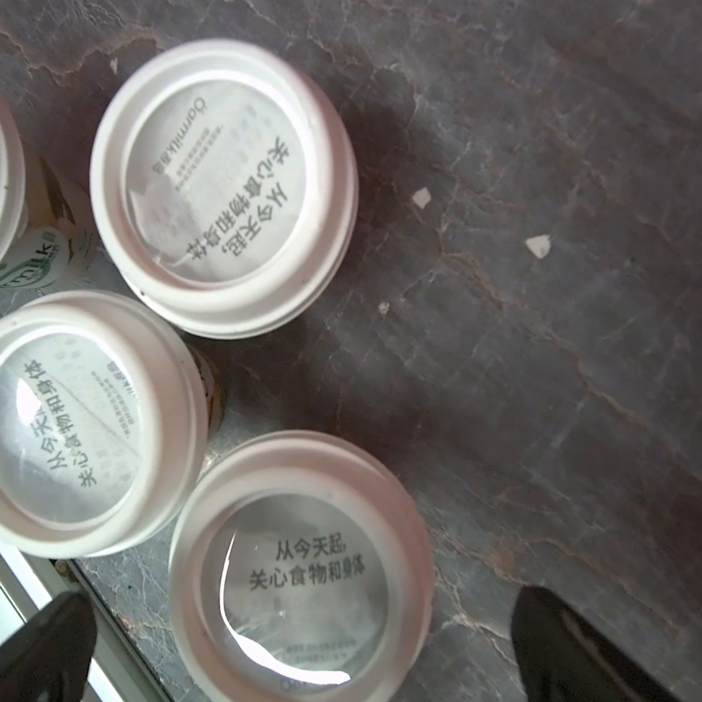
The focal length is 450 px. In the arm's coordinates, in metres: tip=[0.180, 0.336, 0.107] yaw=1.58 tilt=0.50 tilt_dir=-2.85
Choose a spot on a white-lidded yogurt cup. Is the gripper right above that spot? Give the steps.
White-lidded yogurt cup: pixel (300, 580)
Going straight down, the gripper lands at: (310, 575)
Error right in the picture ≈ -0.002 m
Error up in the picture ≈ -0.001 m
Picture right, in the arm's axes = (cos(yaw), sin(yaw)) = (cos(1.58), sin(1.58)) = (-0.009, 1.000)
Picture up, in the arm's axes = (-sin(yaw), cos(yaw)) = (-1.000, -0.009)
Move = error right × picture right + error up × picture up = -0.002 × (-0.009, 1.000) + (-0.001) × (-1.000, -0.009) = (0.001, -0.002) m
Target = tip + move = (0.180, 0.336) + (0.001, -0.002) = (0.181, 0.334) m
Distance to move = √(0.001² + (-0.002)²) = 0.002 m
Lined up (within 0.02 m)? 0.002 < 0.02, so yes
